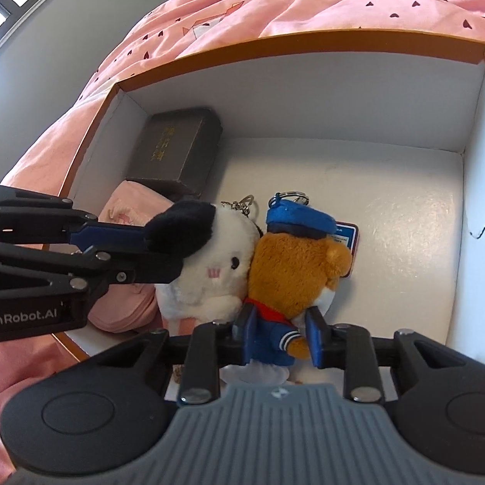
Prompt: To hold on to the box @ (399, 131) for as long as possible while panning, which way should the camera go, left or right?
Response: Right

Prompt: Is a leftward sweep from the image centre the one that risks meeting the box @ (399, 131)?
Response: No

